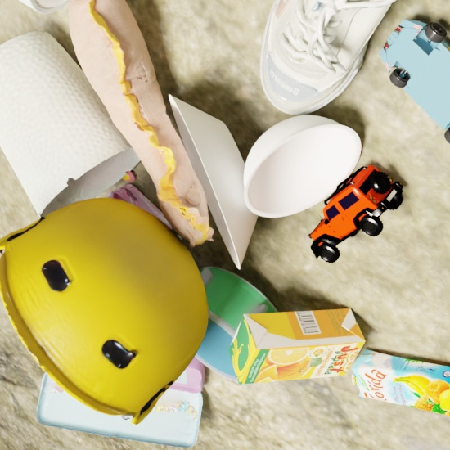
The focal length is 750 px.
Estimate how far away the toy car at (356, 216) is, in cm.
65.4
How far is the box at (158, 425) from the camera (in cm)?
95.6
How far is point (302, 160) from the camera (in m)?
0.623
